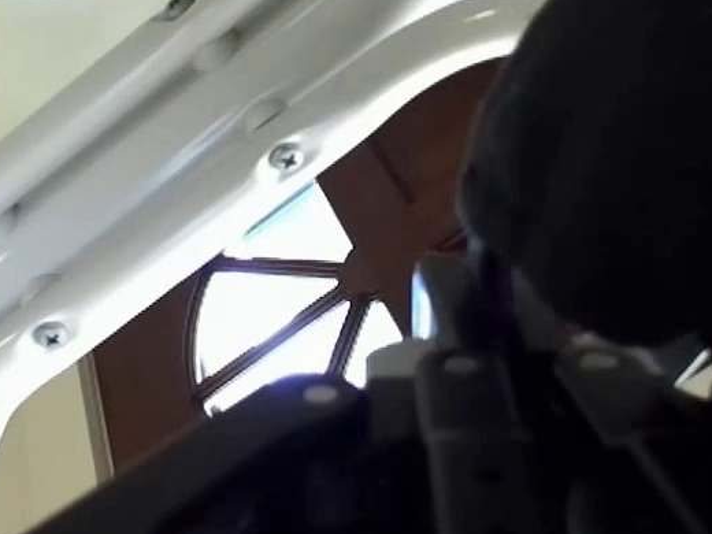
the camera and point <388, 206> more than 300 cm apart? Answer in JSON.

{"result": false}

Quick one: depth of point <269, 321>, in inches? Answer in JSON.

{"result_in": 63.3}

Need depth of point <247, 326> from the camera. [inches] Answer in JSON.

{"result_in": 64.2}

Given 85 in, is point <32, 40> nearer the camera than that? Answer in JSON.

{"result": true}

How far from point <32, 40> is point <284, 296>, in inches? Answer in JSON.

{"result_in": 23.7}

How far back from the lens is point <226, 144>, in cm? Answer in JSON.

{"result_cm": 27.4}

